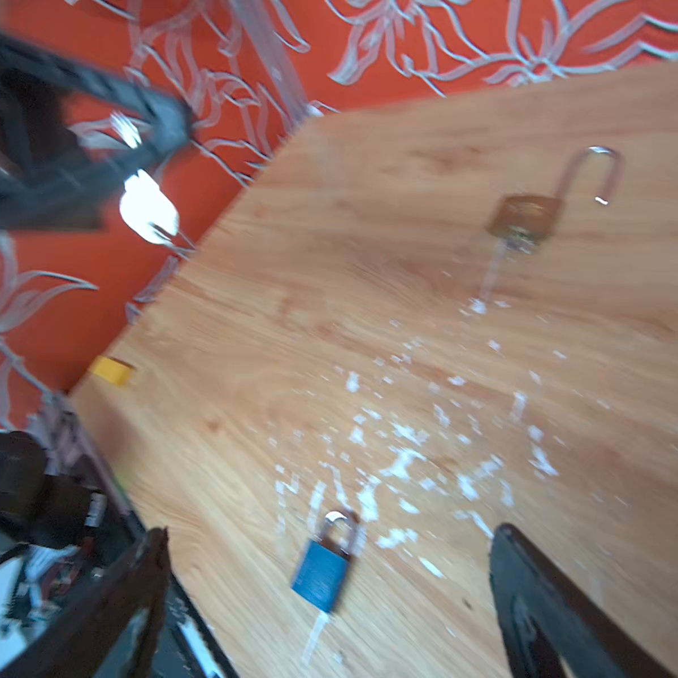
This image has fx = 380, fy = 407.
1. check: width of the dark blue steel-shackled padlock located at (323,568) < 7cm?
yes
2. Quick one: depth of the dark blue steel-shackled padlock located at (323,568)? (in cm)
28.4cm
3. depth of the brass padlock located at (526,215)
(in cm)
38.1cm
